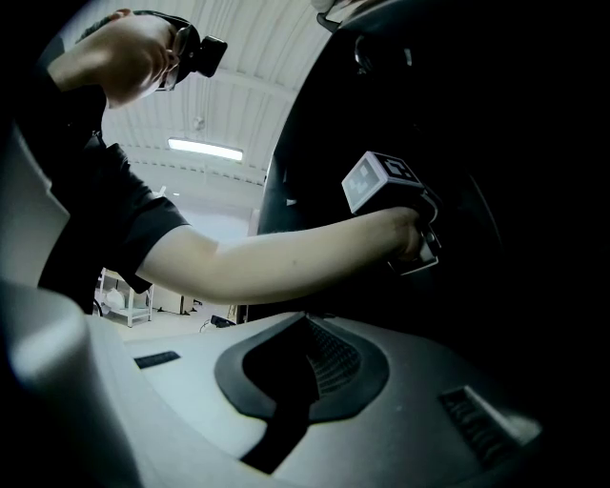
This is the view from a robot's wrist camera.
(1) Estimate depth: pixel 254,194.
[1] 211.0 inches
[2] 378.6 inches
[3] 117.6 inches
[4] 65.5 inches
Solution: 3
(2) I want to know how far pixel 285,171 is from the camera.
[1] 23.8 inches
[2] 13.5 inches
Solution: 2
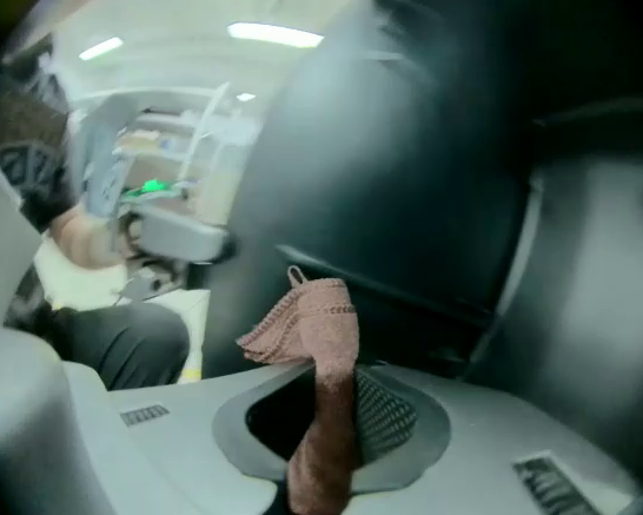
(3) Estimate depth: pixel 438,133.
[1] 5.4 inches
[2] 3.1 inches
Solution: 1
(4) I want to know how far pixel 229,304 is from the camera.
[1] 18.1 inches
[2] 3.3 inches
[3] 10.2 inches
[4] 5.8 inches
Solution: 4
